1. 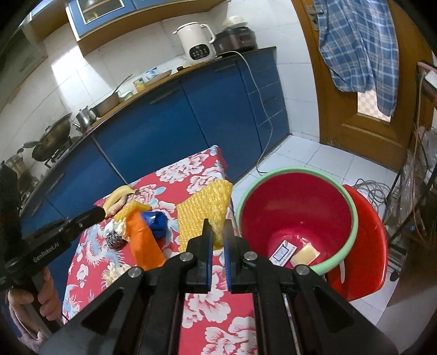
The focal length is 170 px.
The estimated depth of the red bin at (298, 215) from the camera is 0.43 metres.
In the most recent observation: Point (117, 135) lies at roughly 0.61 metres from the camera.
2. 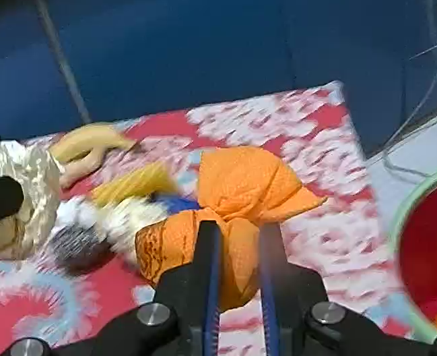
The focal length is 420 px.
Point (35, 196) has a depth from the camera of 0.18 metres.
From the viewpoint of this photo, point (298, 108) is 0.53 metres away.
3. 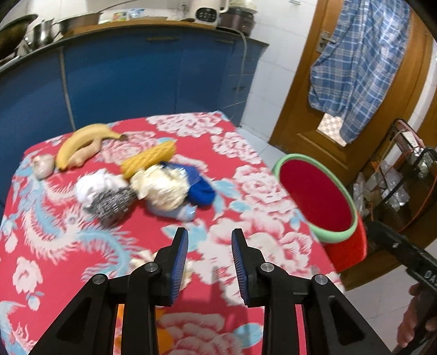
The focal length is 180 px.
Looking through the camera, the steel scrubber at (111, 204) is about 0.19 metres away.
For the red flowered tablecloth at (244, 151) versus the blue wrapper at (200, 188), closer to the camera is the blue wrapper.
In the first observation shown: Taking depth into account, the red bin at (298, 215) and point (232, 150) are 0.68 metres apart.
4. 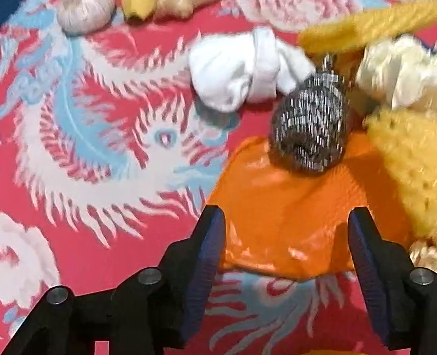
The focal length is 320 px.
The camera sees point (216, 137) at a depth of 0.19 metres.
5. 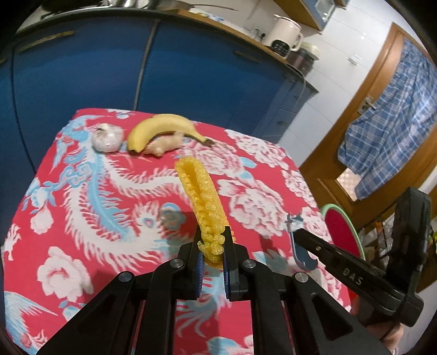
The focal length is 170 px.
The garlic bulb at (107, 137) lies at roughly 0.21 metres from the camera.
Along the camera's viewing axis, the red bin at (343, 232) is 0.43 metres out.
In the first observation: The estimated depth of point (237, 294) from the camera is 0.20 metres.
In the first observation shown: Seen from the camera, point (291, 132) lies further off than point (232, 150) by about 0.31 metres.
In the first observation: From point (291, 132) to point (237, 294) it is 1.43 metres.
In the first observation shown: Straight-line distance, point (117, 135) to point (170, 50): 0.89 metres.
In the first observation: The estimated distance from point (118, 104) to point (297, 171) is 0.94 metres.
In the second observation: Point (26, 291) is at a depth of 0.39 metres.
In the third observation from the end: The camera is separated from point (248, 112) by 1.43 metres.
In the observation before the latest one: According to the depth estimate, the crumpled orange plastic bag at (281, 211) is 0.15 metres from the camera.
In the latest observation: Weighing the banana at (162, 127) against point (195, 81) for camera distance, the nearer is the banana at (162, 127).
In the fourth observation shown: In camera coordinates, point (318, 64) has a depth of 0.18 metres.
